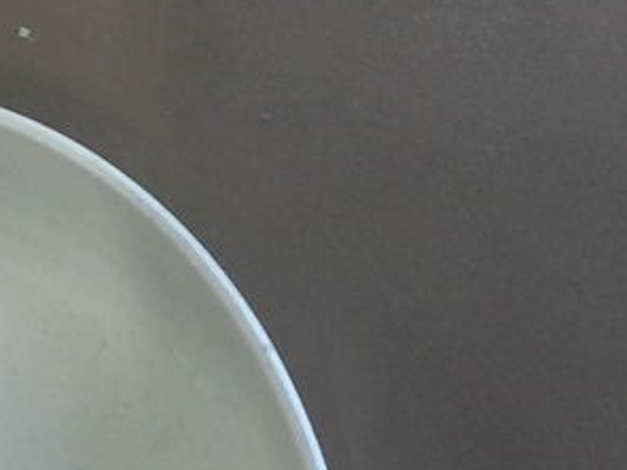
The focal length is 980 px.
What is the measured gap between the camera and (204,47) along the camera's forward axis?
0.197 meters

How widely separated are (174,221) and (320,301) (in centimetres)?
3.1

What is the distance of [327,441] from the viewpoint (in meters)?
0.182

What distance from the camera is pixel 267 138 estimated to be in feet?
0.630

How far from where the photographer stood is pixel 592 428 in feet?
0.578

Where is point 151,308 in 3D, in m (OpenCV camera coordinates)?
(-0.030, 0.014, 0.184)

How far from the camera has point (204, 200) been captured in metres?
0.192

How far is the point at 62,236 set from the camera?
18.7 centimetres

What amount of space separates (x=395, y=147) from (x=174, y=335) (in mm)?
55

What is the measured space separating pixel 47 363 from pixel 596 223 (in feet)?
0.347

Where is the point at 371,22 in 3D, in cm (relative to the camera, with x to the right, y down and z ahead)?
(1.2, -4.2, 19.2)

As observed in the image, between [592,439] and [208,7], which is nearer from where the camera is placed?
[592,439]

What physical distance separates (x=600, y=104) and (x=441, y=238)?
0.127 feet

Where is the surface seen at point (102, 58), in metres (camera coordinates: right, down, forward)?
(-0.044, -0.037, 0.200)

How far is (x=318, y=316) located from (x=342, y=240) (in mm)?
15

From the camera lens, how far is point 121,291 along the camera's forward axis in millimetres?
186

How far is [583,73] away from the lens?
0.185 meters

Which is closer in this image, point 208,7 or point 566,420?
point 566,420

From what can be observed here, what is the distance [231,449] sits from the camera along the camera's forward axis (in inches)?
7.09

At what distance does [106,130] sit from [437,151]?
0.067 m
